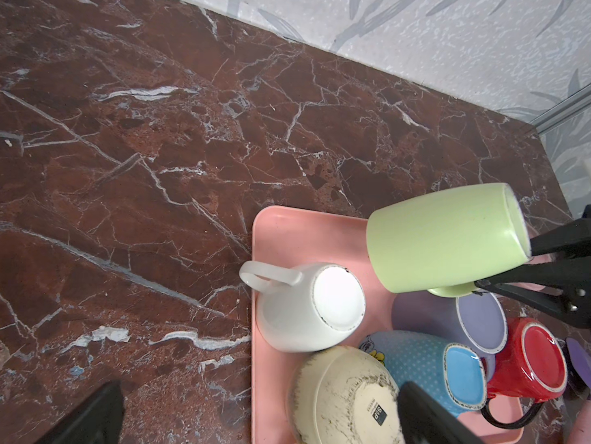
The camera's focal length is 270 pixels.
Operator: right of the claw: the green mug at pixel 444,239?
Robot: Yes
Operator: right of the claw: the blue mug at pixel 441,364?
Robot: Yes
Operator: what's the forward distance to the green mug at pixel 444,239 from the fingertips along the approach axis
Report lengths in metres. Leave out the unit.
Robot: 0.139
